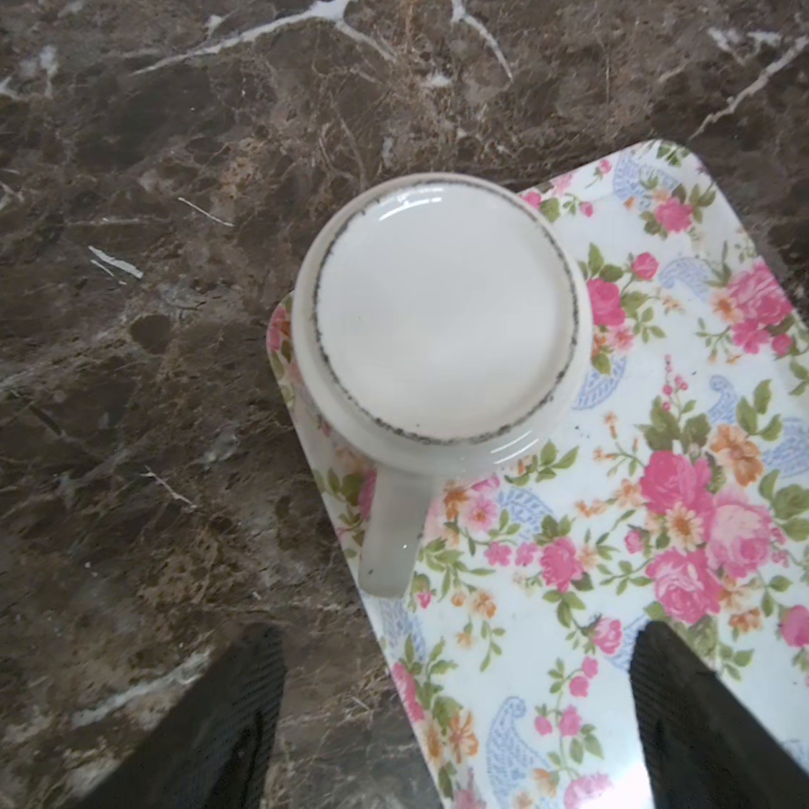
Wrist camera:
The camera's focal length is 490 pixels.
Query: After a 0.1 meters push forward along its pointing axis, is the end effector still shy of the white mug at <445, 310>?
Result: no
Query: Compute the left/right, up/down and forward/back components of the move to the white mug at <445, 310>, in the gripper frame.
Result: left 0.001 meters; up 0.045 meters; forward 0.059 meters
